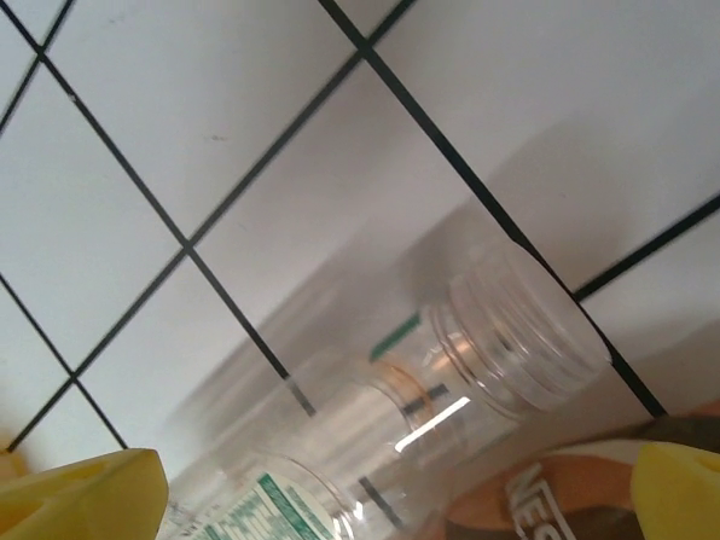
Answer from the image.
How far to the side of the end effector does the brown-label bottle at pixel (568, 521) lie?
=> About 1.5 in right.
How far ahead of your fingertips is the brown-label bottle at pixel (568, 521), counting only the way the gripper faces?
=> Estimated 0.2 in.
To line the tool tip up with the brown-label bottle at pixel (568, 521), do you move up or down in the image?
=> The answer is down.
